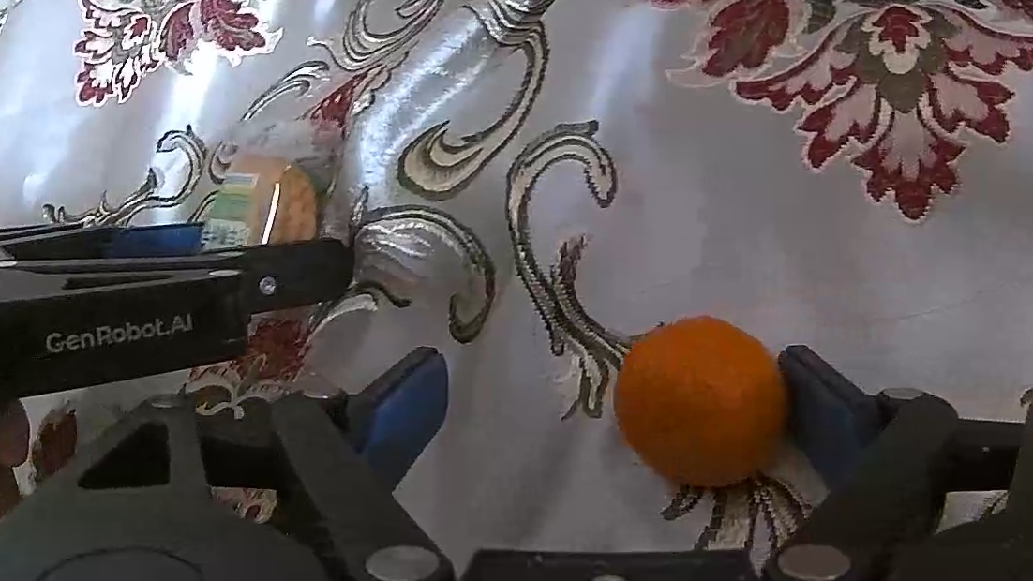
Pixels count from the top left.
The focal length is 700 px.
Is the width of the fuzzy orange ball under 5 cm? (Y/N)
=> Y
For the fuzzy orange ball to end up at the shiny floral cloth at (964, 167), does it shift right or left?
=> right
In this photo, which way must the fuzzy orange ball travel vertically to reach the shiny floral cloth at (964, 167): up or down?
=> up
